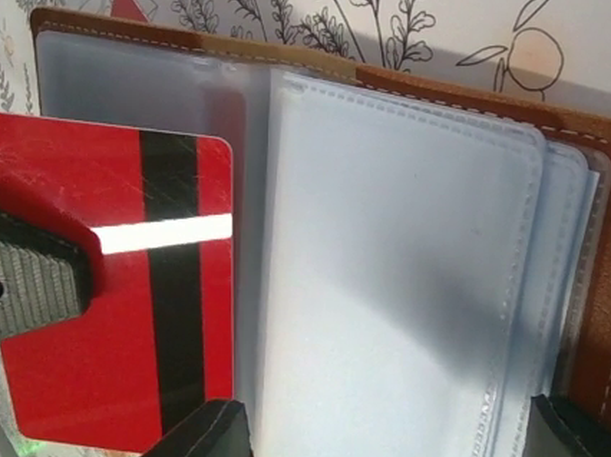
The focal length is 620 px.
Prompt: When shrinking the frame from the left edge only, which survives the crop longest, the wallet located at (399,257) or the red card located at (124,188)?
Response: The wallet

Prompt: Would the red card located at (124,188) get closer to the centre if the camera's view shifted left?
Response: Yes

